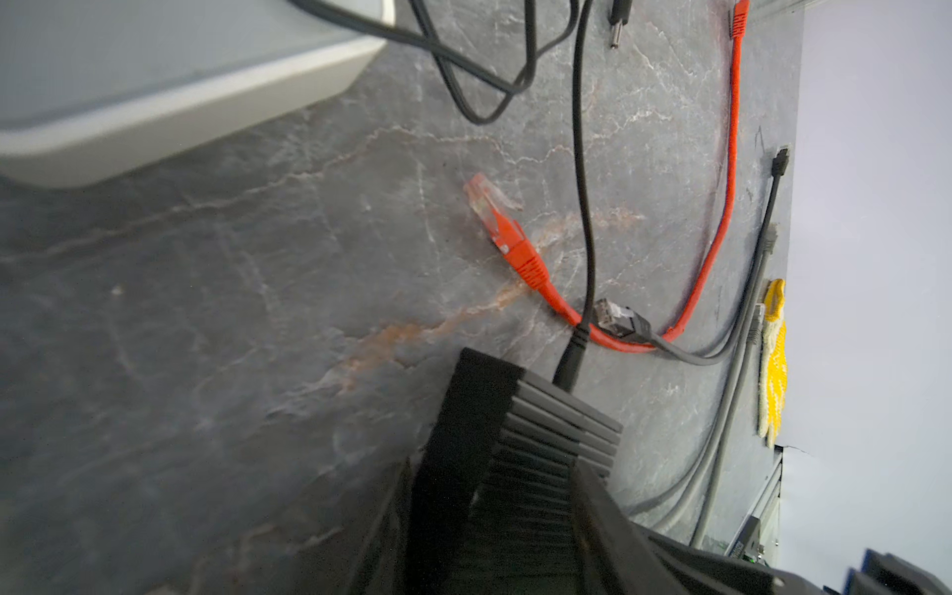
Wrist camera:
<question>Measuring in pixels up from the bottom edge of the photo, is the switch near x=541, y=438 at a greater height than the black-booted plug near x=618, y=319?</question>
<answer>No</answer>
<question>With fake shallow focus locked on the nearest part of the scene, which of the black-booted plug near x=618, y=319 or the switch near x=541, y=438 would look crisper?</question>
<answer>The switch</answer>
